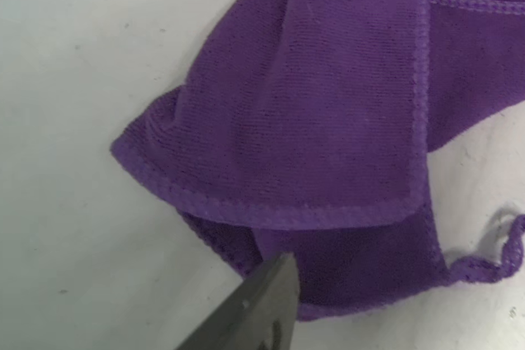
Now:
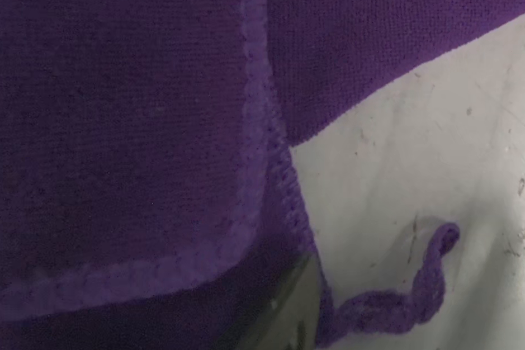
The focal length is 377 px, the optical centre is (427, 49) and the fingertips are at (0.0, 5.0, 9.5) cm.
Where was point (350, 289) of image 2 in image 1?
[457, 254]
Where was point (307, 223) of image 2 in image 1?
[431, 207]
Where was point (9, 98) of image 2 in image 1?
[298, 105]
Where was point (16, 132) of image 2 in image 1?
[299, 124]
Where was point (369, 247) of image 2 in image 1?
[468, 229]
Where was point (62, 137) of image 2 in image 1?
[320, 129]
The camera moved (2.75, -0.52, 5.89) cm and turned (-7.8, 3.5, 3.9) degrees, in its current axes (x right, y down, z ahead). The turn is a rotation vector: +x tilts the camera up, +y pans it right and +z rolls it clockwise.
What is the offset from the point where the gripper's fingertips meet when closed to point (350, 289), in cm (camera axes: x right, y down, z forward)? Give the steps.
Match in image 1: (457, 254)
Lens distortion: small
Without the rotation = (457, 254) rotated by (7.8, -3.5, -3.9) degrees = (444, 190)
Parallax in y = 190 - 289 = -99 px
Pixels from centre = 190 - 49 = 141 px
Depth = (focal length * move down - pixels from centre * move ahead) / parallax = (377 * (-0.52) - 141 * 5.89) / (-99) = (-196.04 - 830.49) / (-99) = -1026.53 / (-99) = 10.4 cm
Right of the camera: about -2.1 cm
Down from the camera: about 6.2 cm
Offset = (right, down, depth) - fingertips = (-2.1, 6.2, 10.4) - (0.0, 5.0, 9.5) = (-2.1, 1.2, 0.9) cm
Between the fingers? maybe
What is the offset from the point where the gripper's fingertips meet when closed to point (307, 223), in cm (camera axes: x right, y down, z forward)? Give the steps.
Match in image 1: (431, 207)
Lens distortion: small
Without the rotation = (431, 207) rotated by (7.8, -3.5, -3.9) degrees = (417, 150)
Parallax in x = 417 - 307 = 110 px
Pixels from centre = 417 - 427 = -10 px
Depth = (focal length * move right - pixels from centre * move ahead) / parallax = (377 * 2.75 - (-10) * 5.89) / 110 = (1036.75 - (-58.9)) / 110 = 1095.65 / 110 = 10.0 cm
Right of the camera: about -3.2 cm
Down from the camera: about 4.3 cm
Offset = (right, down, depth) - fingertips = (-3.2, 4.3, 10.0) - (0.0, 5.0, 9.5) = (-3.2, -0.7, 0.5) cm
Between the fingers? maybe
